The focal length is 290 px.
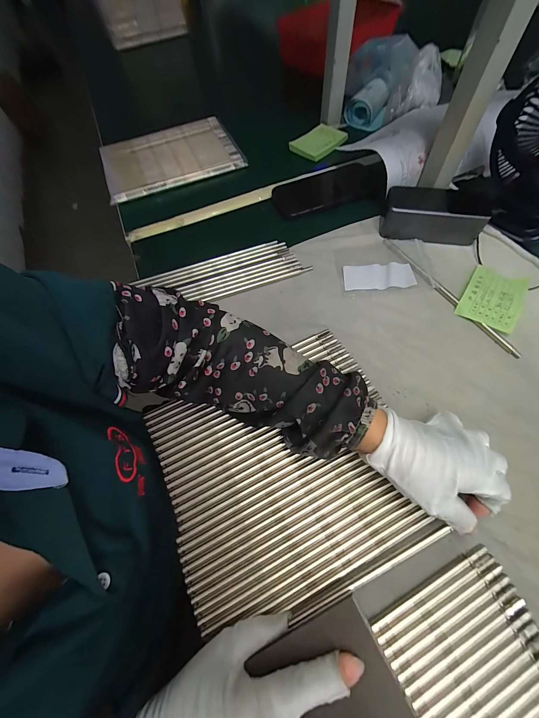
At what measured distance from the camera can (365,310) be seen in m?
0.375

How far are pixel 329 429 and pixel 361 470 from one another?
0.294ft

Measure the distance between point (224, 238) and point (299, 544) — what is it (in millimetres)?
440

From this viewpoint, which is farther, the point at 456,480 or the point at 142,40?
the point at 142,40

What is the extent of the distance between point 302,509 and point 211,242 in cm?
41.3

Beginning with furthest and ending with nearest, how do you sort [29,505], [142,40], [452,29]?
[142,40], [452,29], [29,505]

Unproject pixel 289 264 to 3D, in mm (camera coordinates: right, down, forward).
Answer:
(29, -137, 418)

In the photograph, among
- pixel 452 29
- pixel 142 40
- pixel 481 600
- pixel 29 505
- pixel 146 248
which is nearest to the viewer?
pixel 29 505

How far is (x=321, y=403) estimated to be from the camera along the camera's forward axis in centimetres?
23.1

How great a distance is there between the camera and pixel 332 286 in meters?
0.393

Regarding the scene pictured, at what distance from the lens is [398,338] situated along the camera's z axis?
0.351 m

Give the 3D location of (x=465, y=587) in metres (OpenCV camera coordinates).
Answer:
(0.162, 0.189, 0.238)

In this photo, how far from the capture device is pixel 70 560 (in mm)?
176

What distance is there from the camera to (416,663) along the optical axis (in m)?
0.218

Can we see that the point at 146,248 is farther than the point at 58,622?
Yes

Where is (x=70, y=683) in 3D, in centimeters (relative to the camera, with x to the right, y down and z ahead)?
(-11.9, 19.4, 17.2)

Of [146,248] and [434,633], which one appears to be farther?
[146,248]

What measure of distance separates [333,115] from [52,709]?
0.894 meters

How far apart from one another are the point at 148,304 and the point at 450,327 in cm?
34.4

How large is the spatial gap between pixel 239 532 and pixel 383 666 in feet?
0.442

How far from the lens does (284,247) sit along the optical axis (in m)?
0.434

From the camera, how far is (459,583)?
0.239 m

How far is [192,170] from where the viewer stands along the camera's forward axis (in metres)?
0.535
